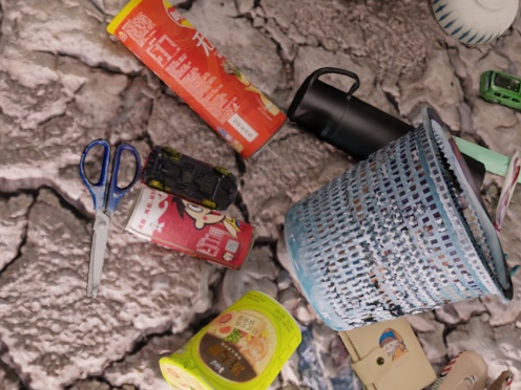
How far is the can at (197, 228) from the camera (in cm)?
104.9
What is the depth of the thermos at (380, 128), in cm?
114.7
